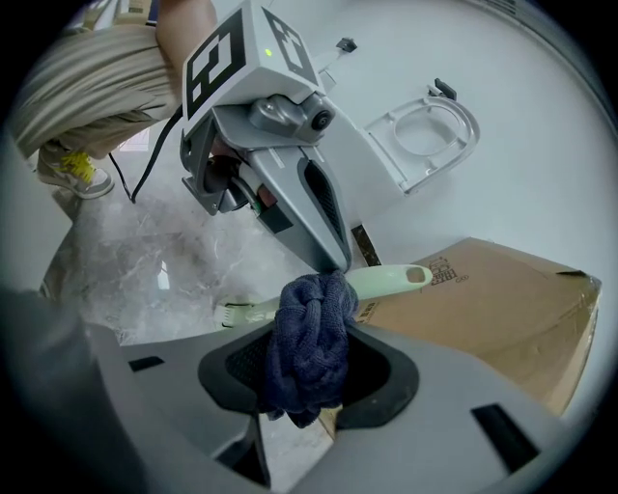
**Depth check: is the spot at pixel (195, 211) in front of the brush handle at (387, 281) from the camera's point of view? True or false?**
False

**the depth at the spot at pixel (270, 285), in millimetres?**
455 mm

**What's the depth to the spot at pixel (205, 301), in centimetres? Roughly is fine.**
31 cm

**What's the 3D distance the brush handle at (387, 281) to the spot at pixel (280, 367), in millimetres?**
102 mm

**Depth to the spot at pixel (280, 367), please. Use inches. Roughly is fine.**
3 in

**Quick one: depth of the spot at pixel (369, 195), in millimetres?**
458 mm

